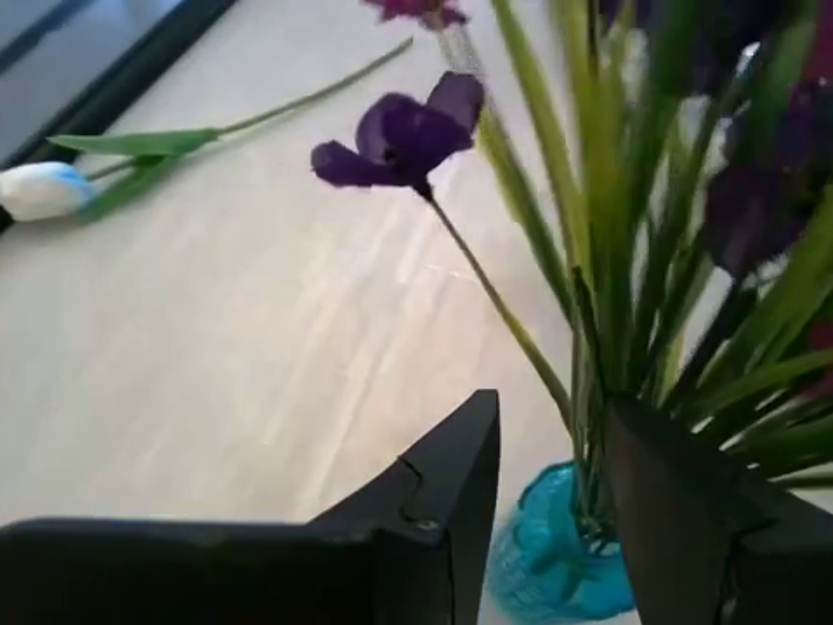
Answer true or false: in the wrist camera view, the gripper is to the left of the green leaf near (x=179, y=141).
false
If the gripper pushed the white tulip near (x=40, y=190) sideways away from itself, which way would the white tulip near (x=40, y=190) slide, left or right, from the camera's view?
left
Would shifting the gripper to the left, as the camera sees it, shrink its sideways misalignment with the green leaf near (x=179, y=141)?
yes
